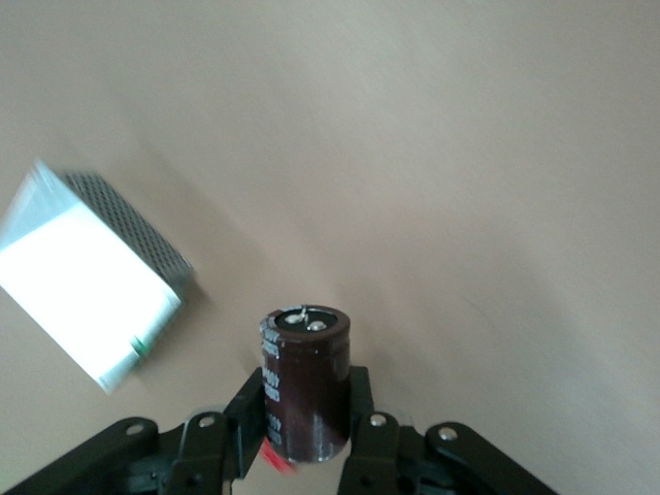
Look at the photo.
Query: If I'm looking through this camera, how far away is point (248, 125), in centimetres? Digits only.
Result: 26.5
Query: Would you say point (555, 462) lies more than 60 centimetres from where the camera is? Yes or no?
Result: No.
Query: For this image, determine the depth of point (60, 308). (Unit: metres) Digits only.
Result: 0.276
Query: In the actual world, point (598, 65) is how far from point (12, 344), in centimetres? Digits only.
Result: 47.6
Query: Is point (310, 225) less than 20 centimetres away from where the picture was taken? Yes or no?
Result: No.
